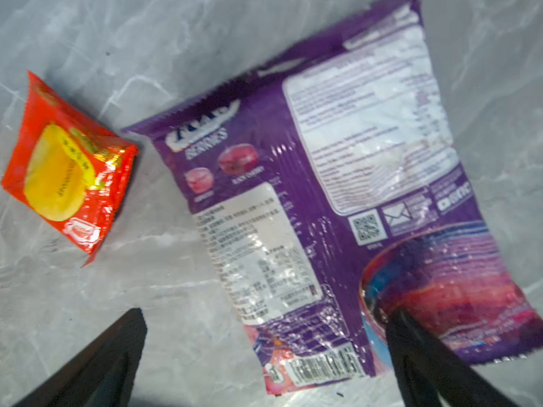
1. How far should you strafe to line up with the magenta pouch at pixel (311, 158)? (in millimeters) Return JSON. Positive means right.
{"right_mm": 17}
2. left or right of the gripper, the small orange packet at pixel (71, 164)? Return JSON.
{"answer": "left"}
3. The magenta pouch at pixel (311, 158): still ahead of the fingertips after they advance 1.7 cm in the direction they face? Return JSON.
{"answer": true}
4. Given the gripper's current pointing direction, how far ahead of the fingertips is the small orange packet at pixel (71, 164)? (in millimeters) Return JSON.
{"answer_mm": 86}
